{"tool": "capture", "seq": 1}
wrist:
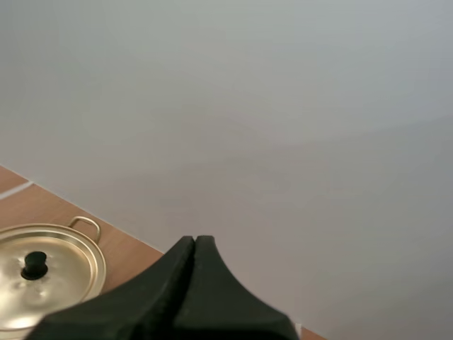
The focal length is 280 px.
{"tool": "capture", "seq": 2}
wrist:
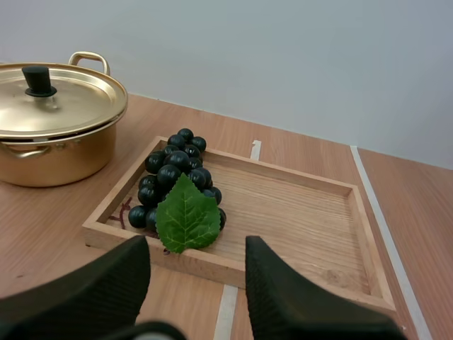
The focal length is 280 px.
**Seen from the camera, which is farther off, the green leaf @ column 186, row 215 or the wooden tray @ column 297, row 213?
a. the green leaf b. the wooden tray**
b

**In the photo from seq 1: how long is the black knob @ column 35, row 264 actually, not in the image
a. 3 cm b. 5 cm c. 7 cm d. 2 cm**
a

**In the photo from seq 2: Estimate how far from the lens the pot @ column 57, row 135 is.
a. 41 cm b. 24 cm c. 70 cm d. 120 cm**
b

